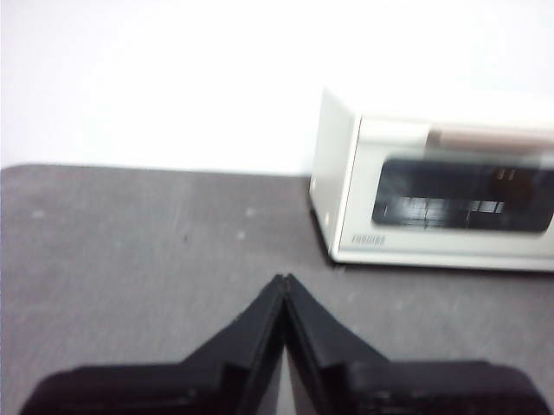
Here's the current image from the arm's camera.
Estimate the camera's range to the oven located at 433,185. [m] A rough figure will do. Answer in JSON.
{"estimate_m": 0.44}
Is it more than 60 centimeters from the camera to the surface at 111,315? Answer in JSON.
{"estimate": false}
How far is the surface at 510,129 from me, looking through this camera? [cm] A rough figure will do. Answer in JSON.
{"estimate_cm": 42}
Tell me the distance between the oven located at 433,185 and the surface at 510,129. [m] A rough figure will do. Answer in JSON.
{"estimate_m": 0.09}
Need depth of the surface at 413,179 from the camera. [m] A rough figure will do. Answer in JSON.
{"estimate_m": 0.44}
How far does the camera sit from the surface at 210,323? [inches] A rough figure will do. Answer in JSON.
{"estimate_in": 15}
